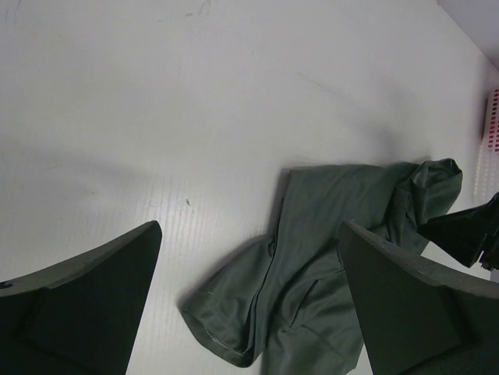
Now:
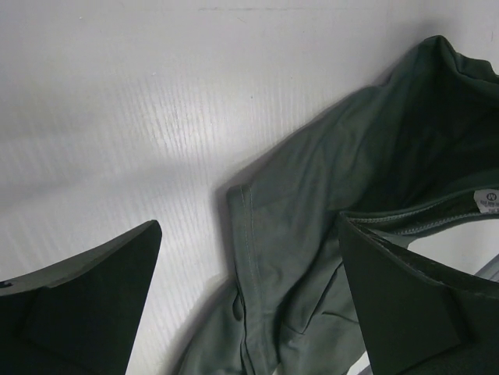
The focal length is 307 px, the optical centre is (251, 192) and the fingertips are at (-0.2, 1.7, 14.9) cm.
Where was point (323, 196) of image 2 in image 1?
[339, 213]
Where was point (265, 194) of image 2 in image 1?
[310, 182]
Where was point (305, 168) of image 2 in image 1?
[332, 186]
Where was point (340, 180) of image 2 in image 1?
[349, 210]
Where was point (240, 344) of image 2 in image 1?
[255, 293]
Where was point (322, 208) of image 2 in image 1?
[335, 220]
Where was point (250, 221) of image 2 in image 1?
[299, 191]
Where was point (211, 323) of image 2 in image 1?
[248, 255]
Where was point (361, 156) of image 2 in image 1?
[364, 203]
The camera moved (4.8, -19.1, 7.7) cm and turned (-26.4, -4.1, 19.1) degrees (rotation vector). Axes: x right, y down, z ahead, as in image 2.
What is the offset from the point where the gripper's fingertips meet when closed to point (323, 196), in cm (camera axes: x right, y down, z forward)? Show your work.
Same point in image 1: (339, 213)
Lens distortion: small
Corrected for the turn = (339, 213) rotated by (26.4, 4.1, -19.1) degrees = (351, 26)
Parallax in y = 26 − 196 = -170 px
Pixels from centre = 26 − 192 = -166 px
Depth = (focal length × move down − pixels from centre × move ahead) ÷ parallax = (307 × (-19.1) − (-166) × 7.7) ÷ (-170) = (-5863.7 − (-1278.2)) ÷ (-170) = -4585.5 ÷ (-170) = 27.0 cm
Right of the camera = (x − centre x) × depth ÷ focal length = (323 − 251) × 27.0 ÷ 307 = 6.3 cm
Down from the camera = (y − centre y) × depth ÷ focal length = (196 − 192) × 27.0 ÷ 307 = 0.4 cm
Offset = (right, down, depth) − fingertips = (6.3, 0.4, 27.0) − (-0.2, 1.7, 14.9) = (6.5, -1.3, 12.1) cm
If I closed now, would that point be between the fingertips? no
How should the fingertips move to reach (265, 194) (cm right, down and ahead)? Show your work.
Same point in image 1: (310, 182)
Lens distortion: small
Corrected for the turn = (310, 182) rotated by (26.4, 4.1, -19.1) degrees = (310, 0)
Parallax in y = 0 − 194 = -194 px
Pixels from centre = 0 − 192 = -192 px
Depth = (focal length × move down − pixels from centre × move ahead) ÷ parallax = (307 × (-19.1) − (-192) × 7.7) ÷ (-194) = (-5863.7 − (-1478.4)) ÷ (-194) = -4385.3 ÷ (-194) = 22.6 cm
Right of the camera = (x − centre x) × depth ÷ focal length = (265 − 251) × 22.6 ÷ 307 = 1.0 cm
Down from the camera = (y − centre y) × depth ÷ focal length = (194 − 192) × 22.6 ÷ 307 = 0.1 cm
Offset = (right, down, depth) − fingertips = (1.0, 0.1, 22.6) − (-0.2, 1.7, 14.9) = (1.2, -1.6, 7.7) cm
If I closed now, would that point be between the fingertips? no
